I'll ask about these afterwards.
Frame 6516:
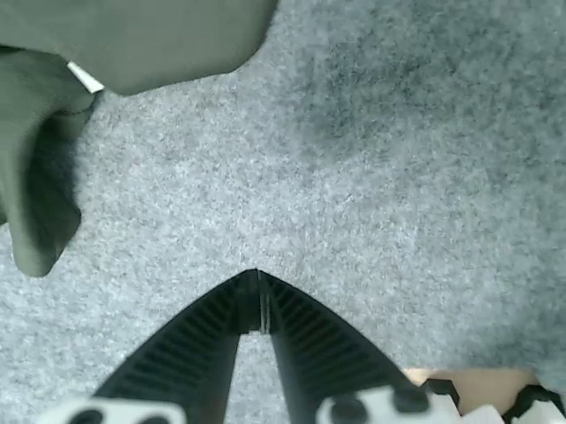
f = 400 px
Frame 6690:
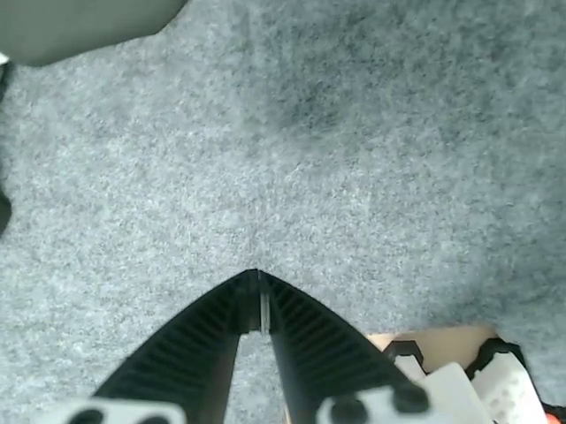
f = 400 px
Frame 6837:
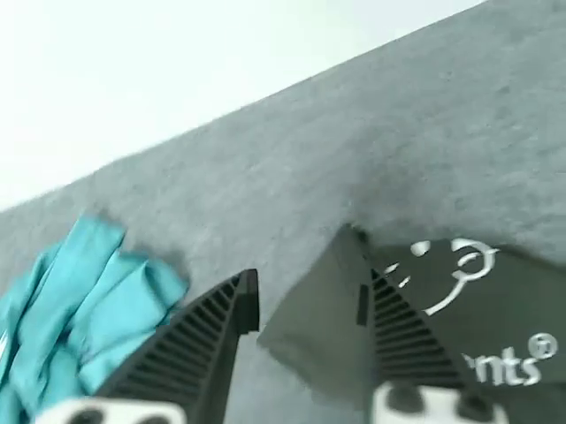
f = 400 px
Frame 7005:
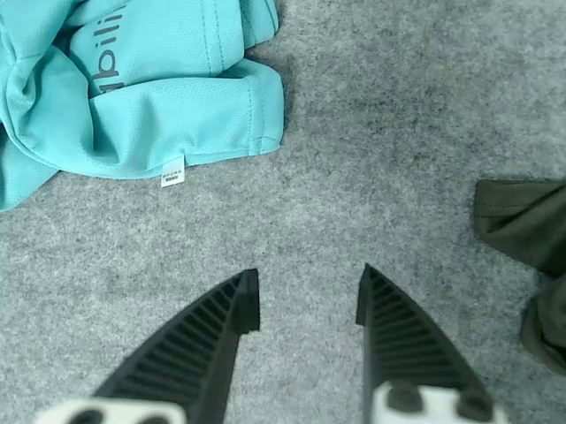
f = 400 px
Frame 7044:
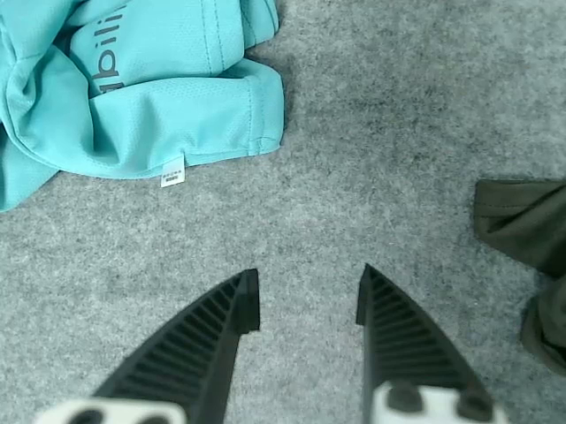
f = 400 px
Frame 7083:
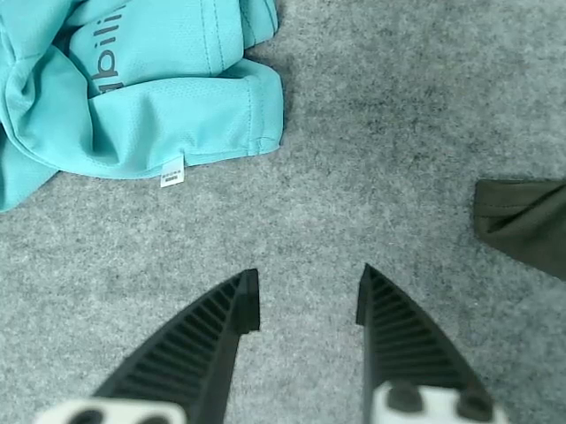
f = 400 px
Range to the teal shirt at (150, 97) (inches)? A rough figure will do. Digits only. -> 7
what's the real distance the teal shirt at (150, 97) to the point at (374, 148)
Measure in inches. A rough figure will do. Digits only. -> 5
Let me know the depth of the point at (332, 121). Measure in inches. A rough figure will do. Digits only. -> 8
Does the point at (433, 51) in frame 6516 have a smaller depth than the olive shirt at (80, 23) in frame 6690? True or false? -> false
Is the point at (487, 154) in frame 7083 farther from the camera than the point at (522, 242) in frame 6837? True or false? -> false
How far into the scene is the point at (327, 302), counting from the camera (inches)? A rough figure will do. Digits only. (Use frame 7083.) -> 9
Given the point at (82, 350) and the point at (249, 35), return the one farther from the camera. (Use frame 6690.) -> point at (82, 350)
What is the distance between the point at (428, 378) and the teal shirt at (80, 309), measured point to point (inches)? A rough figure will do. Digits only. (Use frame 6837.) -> 12
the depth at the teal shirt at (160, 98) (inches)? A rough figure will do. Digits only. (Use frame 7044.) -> 7
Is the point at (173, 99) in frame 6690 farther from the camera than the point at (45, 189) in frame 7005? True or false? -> false
